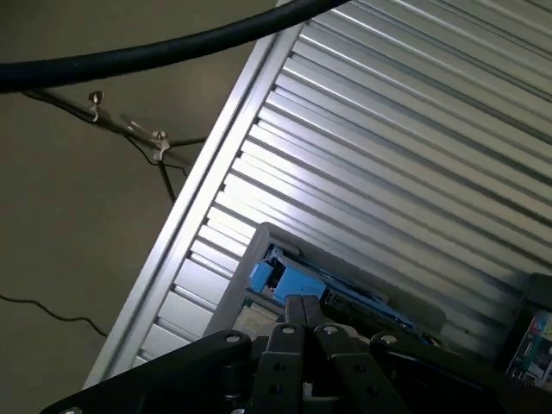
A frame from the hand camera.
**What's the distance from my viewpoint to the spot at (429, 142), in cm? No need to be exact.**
36 cm

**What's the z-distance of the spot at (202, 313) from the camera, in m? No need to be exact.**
0.36 m

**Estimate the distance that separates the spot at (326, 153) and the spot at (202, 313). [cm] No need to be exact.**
22 cm

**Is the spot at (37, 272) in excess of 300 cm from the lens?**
No

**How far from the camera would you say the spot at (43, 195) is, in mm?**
1231 mm

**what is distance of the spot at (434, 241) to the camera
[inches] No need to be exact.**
14 in

